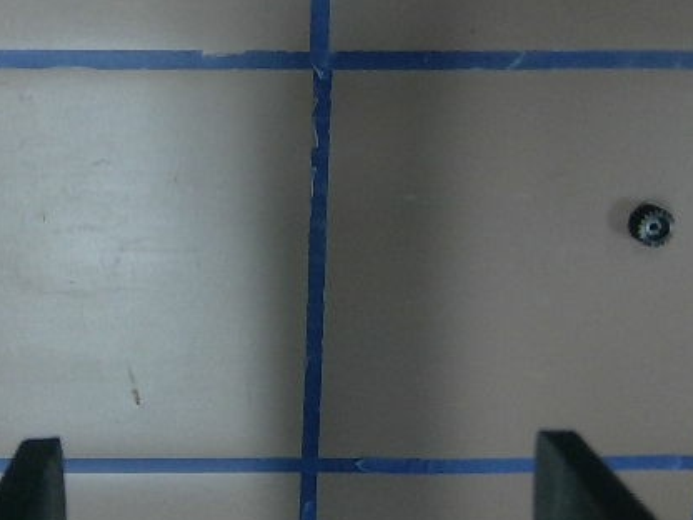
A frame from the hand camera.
the small black toothed bearing gear left/right of gripper: Right.
